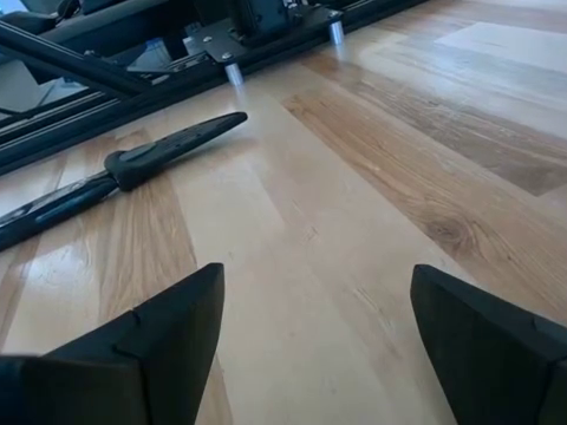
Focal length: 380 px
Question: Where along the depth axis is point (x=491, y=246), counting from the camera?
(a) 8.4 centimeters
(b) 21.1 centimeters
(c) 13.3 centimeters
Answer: (c)

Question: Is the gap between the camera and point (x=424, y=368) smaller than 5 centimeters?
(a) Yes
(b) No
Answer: (b)

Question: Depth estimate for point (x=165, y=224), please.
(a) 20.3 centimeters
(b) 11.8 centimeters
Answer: (a)

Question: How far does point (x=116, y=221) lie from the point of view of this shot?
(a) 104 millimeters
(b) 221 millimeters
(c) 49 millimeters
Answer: (b)

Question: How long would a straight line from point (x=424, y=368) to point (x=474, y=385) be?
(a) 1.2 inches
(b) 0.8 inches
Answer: (a)

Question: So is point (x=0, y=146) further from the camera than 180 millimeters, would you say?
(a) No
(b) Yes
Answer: (b)

